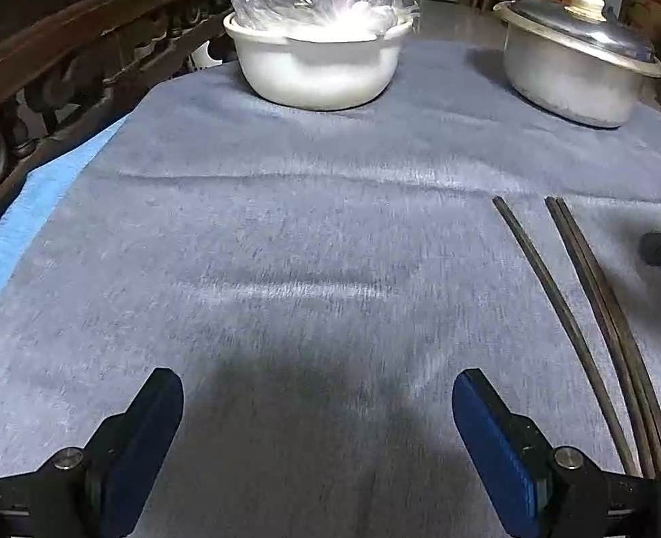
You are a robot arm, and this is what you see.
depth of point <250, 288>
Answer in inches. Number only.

8.8

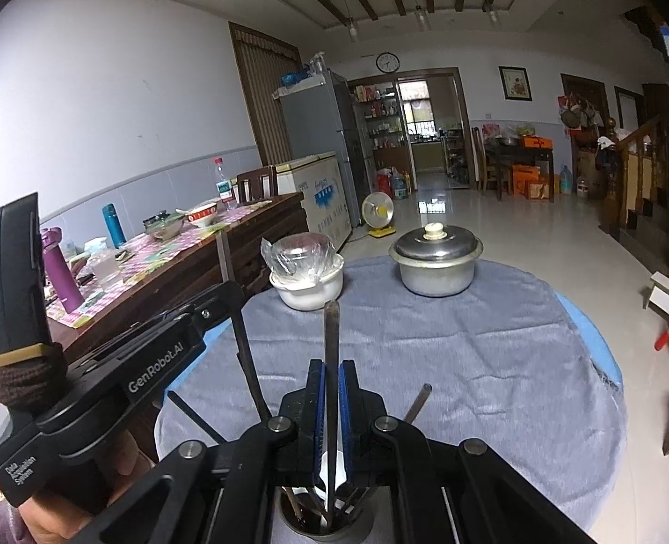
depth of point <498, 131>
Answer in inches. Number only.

139.2

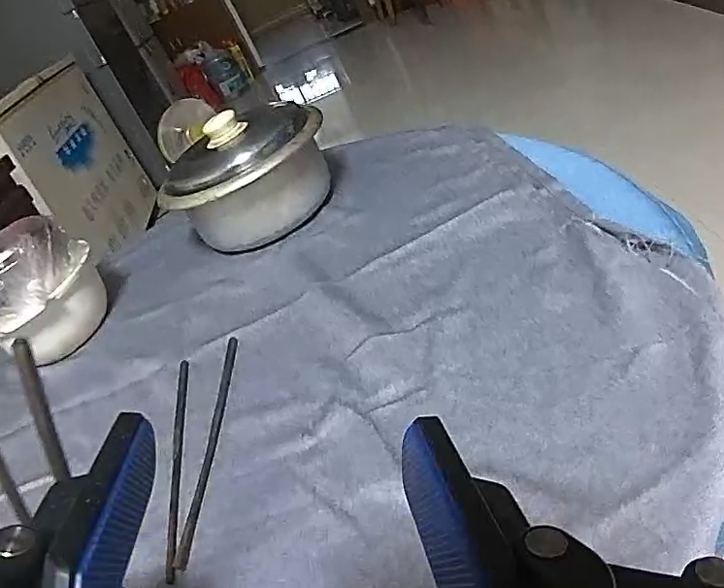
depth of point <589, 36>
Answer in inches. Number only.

98.0

